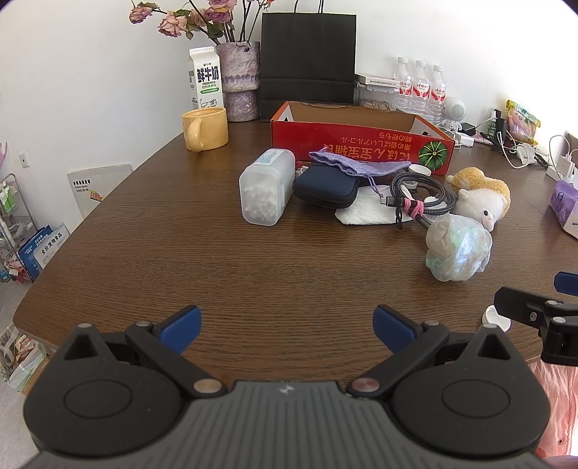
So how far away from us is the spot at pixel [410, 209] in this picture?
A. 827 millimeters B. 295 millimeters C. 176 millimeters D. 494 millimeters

B.

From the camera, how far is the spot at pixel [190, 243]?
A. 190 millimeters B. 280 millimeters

B.

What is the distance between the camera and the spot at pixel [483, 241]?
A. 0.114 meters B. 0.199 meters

B.

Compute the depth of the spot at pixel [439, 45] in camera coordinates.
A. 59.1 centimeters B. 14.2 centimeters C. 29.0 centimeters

A.

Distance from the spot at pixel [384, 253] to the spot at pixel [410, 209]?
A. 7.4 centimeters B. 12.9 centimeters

A.

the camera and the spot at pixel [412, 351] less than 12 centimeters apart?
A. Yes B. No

A.

